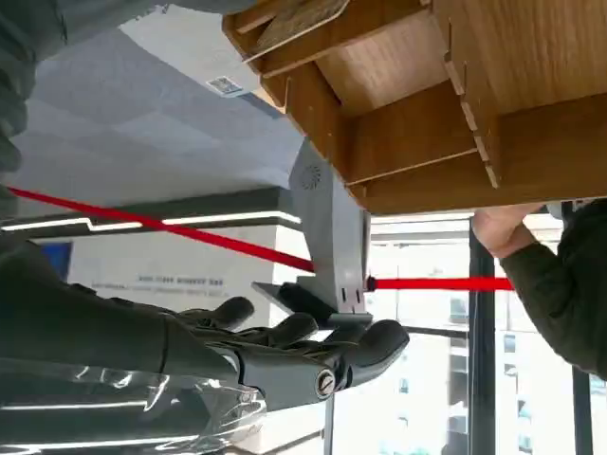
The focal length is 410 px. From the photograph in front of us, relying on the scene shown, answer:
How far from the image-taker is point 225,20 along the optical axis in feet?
0.676

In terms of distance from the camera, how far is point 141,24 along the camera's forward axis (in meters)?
0.268

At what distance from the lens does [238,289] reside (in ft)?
9.804

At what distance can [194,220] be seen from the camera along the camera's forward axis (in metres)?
3.487

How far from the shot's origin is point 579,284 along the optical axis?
76.2 centimetres

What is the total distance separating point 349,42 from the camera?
193 mm
